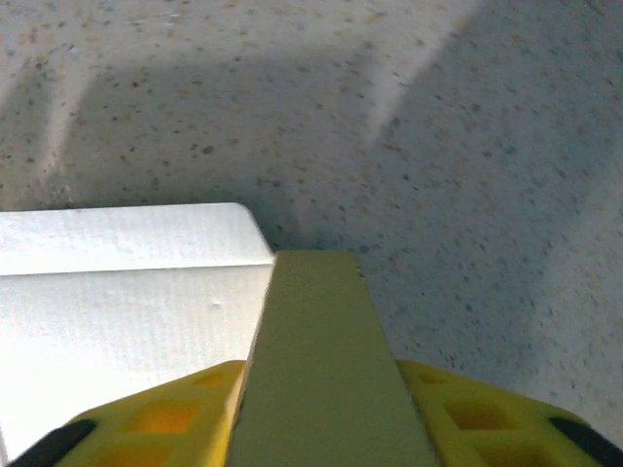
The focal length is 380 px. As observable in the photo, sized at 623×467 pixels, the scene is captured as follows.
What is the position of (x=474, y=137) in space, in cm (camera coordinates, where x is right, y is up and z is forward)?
(7.6, 4.7, 17.9)

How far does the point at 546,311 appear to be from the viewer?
0.196 metres

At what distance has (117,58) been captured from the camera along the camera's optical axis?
162 millimetres

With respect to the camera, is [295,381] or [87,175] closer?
[295,381]

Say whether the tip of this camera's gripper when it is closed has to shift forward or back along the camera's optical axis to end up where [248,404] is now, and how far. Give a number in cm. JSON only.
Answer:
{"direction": "back", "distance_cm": 2.5}

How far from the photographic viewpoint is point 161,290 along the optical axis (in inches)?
6.88

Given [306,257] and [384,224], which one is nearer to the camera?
[306,257]

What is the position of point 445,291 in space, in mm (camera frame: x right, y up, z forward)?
(66, -27, 190)

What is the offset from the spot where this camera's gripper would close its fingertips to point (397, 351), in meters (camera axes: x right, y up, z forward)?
(0.042, -0.024, 0.101)

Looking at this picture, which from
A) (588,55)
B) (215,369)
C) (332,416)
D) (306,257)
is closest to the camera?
(332,416)

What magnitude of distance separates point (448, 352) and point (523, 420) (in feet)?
0.465

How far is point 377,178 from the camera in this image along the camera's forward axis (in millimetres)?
179

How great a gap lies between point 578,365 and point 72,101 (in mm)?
281

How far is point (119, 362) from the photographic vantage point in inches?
7.11

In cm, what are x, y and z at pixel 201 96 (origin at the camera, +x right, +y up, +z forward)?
(-4.9, 6.2, 16.7)

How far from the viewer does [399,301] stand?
0.622 ft

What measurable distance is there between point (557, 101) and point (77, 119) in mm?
219

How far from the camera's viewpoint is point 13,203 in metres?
0.169

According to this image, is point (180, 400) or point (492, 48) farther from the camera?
point (492, 48)

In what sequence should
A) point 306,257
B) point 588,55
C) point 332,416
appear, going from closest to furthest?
point 332,416 < point 306,257 < point 588,55

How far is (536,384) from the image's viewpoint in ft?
0.666

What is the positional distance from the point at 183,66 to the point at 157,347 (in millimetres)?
129

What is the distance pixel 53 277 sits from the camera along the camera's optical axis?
0.558 feet

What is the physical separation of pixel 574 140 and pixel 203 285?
0.190m

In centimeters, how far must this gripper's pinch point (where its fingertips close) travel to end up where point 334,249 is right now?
9.5

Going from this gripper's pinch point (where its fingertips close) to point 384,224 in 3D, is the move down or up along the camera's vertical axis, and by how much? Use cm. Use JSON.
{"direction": "up", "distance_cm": 4.1}

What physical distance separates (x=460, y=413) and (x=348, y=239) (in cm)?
11.6
